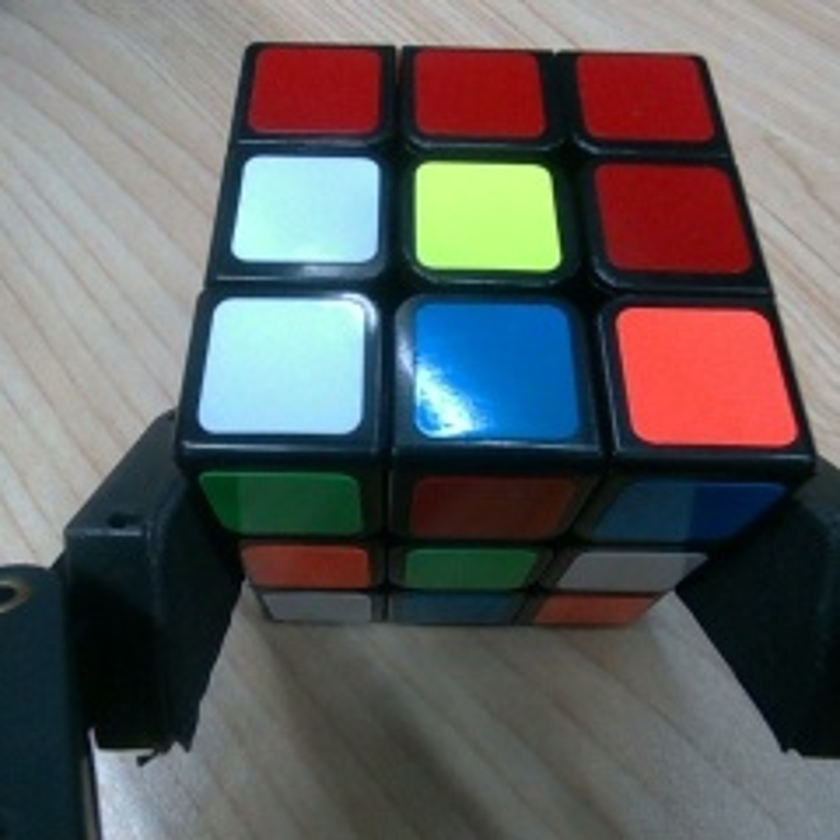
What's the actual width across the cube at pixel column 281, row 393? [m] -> 0.015 m.
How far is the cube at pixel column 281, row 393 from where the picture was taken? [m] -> 0.060 m.
